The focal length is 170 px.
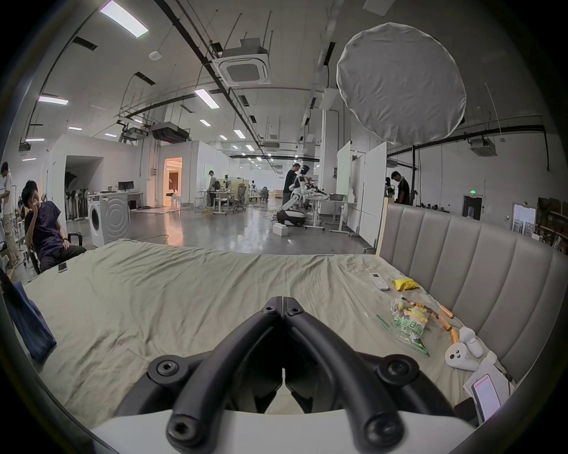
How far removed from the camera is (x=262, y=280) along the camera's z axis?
674mm

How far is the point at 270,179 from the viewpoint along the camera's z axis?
23.638 ft

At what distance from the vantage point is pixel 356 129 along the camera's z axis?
565.6 centimetres

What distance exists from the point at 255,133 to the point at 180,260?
7.977 metres

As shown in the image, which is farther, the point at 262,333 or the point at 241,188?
the point at 241,188

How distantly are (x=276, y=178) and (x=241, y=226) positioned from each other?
404.0 cm

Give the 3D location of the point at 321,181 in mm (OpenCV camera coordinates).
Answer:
(1279, -1583, 5567)

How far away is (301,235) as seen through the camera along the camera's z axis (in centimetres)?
338.1

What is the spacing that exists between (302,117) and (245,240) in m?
6.342

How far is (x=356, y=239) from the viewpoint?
10.705 ft

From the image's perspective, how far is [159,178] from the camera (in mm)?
6019

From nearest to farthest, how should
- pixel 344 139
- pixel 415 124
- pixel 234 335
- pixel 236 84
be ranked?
1. pixel 234 335
2. pixel 415 124
3. pixel 236 84
4. pixel 344 139

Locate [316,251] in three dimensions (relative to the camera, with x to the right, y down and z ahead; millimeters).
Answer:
(481, 372, 2474)

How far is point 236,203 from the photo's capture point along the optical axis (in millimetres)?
6194

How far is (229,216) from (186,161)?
3.737m

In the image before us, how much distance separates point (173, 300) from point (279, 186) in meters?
7.111

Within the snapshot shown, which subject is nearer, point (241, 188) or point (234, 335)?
point (234, 335)

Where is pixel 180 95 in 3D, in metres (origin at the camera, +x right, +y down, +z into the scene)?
(-3.589, -4.567, 3.861)

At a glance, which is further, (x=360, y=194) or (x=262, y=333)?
(x=360, y=194)

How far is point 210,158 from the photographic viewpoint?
691.5 centimetres

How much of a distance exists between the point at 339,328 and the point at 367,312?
0.130 meters

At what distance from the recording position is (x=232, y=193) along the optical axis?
595.5 centimetres

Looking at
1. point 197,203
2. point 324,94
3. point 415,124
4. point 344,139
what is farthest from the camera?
point 197,203
